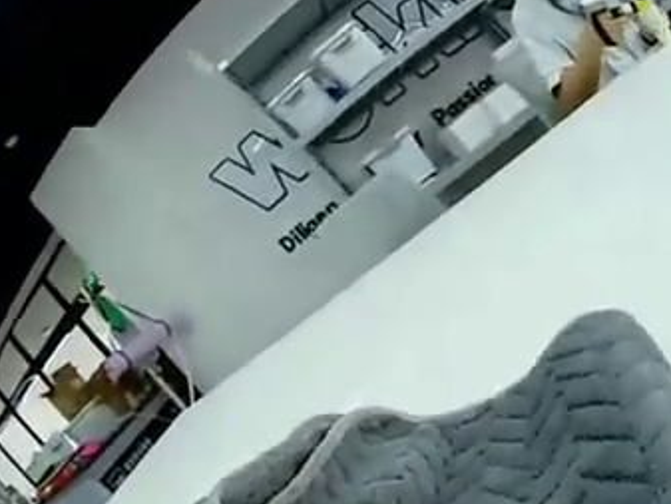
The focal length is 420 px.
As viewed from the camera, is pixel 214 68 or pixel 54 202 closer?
pixel 214 68

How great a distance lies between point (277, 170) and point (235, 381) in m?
1.876

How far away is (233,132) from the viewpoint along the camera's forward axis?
2.628 m

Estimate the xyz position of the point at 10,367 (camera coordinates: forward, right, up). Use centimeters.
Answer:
(380.6, -387.7, -124.4)

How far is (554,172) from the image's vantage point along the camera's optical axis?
0.612m

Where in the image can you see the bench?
(636, 160)

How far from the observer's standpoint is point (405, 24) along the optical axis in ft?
7.906

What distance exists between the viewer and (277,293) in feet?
9.047

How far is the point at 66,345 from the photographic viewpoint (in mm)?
3654

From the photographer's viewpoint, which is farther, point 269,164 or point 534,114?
point 269,164

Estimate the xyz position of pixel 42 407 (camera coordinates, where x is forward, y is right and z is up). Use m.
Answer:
(3.891, -3.495, -1.776)

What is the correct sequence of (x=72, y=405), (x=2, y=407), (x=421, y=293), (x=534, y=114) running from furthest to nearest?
(x=2, y=407), (x=72, y=405), (x=534, y=114), (x=421, y=293)

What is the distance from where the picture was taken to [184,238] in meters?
2.712

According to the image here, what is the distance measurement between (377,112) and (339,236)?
137.9 cm

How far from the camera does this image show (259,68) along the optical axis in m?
2.352

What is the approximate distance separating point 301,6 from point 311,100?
0.552 metres

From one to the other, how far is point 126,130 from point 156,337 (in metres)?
1.491

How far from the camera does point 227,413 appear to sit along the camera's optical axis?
0.764 metres
